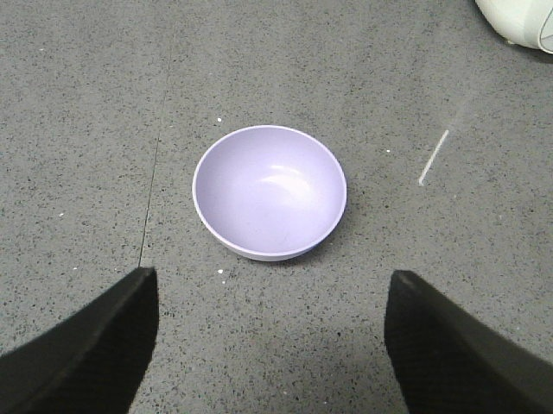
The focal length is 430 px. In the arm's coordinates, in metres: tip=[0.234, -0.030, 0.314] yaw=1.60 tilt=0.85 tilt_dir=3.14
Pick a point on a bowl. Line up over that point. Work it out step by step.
Bowl: pixel (270, 185)
Spot straight below the gripper: (256, 378)
Offset right in the picture ~ 0.007 m
Offset up in the picture ~ 0.173 m
Picture right, in the arm's axes = (cos(yaw), sin(yaw)) = (cos(1.60), sin(1.60)) = (-0.029, 1.000)
Picture up, in the arm's axes = (-sin(yaw), cos(yaw)) = (-1.000, -0.029)
Move = offset right * picture right + offset up * picture up = 0.007 * (-0.029, 1.000) + 0.173 * (-1.000, -0.029) = (-0.173, 0.002) m
New position = tip + move = (0.234, -0.030) + (-0.173, 0.002) = (0.061, -0.028) m
Distance to move = sqrt((-0.173)**2 + 0.002**2) = 0.173 m
Lined up before the move (within 0.02 m)? 0.173 >= 0.02, so no
